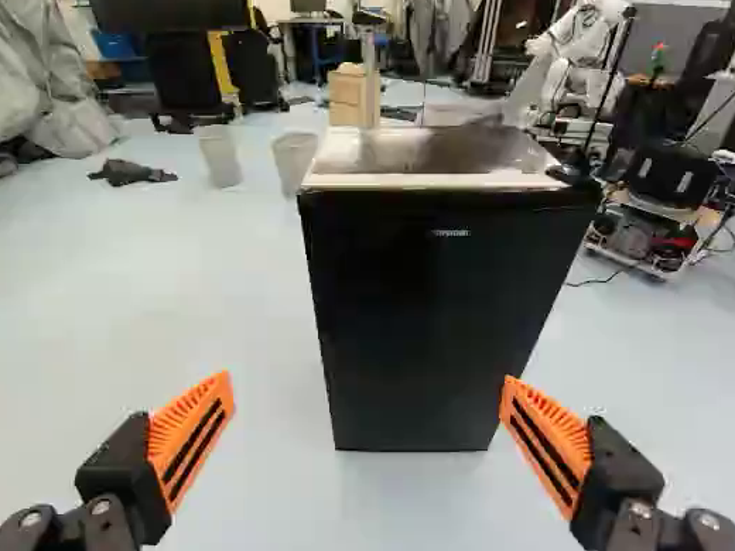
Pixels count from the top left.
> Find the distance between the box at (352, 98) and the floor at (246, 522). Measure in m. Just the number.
3.67
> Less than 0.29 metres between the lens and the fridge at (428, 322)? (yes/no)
No.
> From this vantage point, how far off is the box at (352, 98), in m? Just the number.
3.58
